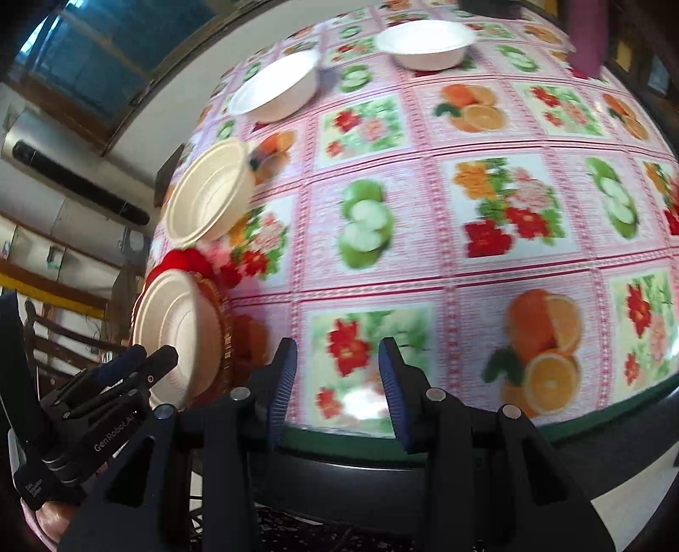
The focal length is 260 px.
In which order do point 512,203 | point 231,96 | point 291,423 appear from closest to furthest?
point 512,203 < point 291,423 < point 231,96

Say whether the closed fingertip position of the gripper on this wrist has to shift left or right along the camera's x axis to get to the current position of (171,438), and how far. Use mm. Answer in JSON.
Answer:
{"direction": "left", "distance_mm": 48}

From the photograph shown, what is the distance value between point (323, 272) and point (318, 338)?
0.173ft

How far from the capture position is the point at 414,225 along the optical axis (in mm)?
189

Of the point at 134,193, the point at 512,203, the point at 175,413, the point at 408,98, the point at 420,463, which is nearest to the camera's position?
the point at 175,413

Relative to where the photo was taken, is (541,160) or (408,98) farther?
(408,98)

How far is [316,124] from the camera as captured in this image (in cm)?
27.3

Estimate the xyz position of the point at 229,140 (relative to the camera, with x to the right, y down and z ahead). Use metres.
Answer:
(-0.128, -0.168, 0.264)

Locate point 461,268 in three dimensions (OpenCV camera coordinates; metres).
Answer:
(0.086, -0.008, 0.166)

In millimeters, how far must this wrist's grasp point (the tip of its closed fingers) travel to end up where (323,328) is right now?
68

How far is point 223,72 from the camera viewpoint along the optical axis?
0.947 m

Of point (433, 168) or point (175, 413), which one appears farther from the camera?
point (433, 168)

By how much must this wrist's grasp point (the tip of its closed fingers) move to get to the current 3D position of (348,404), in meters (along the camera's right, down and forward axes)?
(0.008, 0.051, 0.042)

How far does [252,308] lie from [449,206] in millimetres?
189

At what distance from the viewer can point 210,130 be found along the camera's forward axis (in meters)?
0.395

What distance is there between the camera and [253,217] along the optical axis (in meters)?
0.266

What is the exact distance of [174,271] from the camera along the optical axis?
0.713 ft

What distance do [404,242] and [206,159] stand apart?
276mm

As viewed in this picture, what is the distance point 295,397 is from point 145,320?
0.647ft

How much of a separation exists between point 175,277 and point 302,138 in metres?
0.209

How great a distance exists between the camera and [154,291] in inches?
9.37

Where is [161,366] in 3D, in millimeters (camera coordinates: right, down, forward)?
(-117, 58, 140)

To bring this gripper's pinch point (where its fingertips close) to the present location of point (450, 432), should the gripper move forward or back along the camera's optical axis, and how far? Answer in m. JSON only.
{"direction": "back", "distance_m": 0.070}

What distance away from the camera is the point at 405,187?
0.660 ft

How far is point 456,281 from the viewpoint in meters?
0.165

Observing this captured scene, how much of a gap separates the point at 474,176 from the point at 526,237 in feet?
0.215

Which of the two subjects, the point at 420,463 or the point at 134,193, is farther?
the point at 134,193
